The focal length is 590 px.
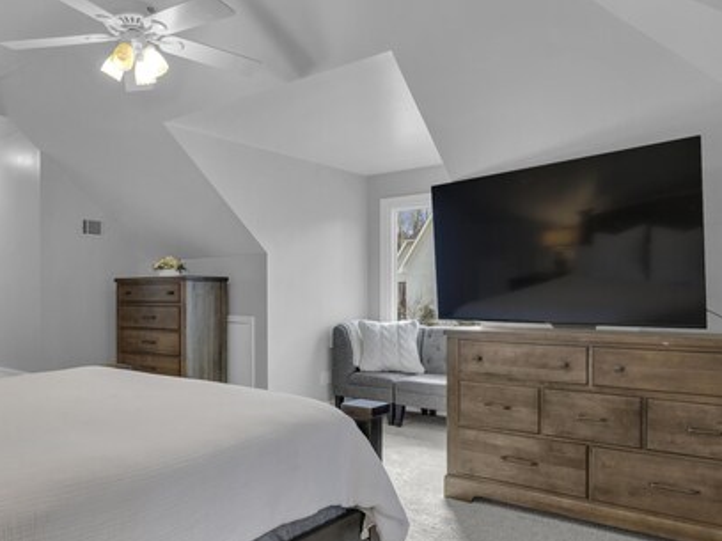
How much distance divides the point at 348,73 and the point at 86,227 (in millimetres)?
3481

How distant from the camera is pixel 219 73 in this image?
3.57m

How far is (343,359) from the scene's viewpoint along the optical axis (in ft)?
16.6

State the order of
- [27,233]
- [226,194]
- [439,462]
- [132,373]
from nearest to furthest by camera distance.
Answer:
[132,373], [439,462], [226,194], [27,233]

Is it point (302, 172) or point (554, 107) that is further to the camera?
point (302, 172)

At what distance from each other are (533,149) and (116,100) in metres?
2.88

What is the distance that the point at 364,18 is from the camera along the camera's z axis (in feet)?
9.86

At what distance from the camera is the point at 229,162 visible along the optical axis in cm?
458

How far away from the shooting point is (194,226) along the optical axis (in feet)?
16.5

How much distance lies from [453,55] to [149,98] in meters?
2.15

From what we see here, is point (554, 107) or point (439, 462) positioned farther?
point (439, 462)

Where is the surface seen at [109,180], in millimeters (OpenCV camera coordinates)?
(-2245, -802, 5105)

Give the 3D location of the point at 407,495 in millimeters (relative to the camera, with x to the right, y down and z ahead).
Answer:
(242, 1216, 3148)

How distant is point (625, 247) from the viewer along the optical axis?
2820mm

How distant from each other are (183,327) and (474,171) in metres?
2.57

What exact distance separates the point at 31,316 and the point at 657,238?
541 centimetres

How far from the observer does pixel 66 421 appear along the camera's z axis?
68.9 inches

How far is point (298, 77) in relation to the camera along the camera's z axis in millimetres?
3423

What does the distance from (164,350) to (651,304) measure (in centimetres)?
357

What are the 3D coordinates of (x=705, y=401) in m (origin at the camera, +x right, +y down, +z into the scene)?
(1.42, 0.55, 2.58)

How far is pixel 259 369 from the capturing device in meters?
4.85

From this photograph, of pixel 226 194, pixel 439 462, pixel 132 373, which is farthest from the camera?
pixel 226 194

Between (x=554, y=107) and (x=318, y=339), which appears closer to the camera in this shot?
(x=554, y=107)
